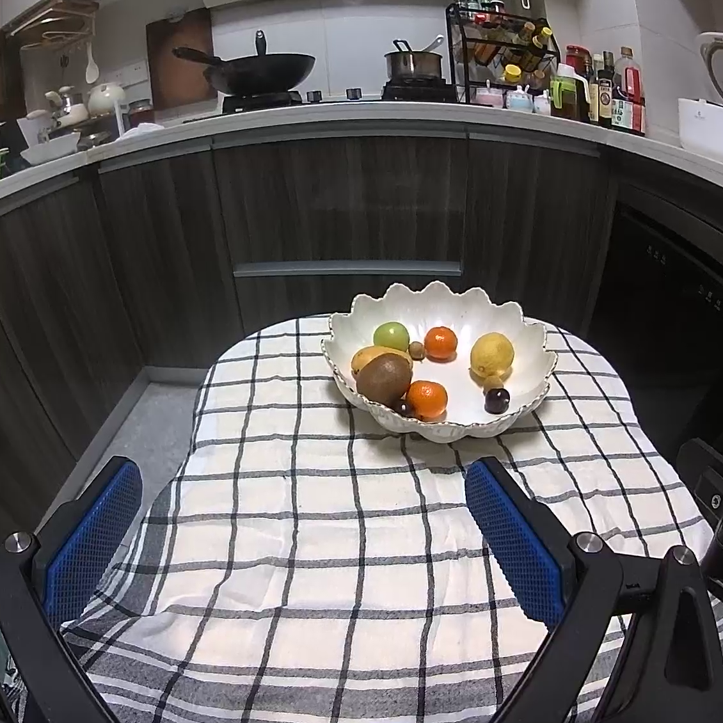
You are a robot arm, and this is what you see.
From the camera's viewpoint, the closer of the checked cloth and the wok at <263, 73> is the checked cloth.
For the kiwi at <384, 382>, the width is 5 centimetres.
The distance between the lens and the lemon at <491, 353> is 44 centimetres.
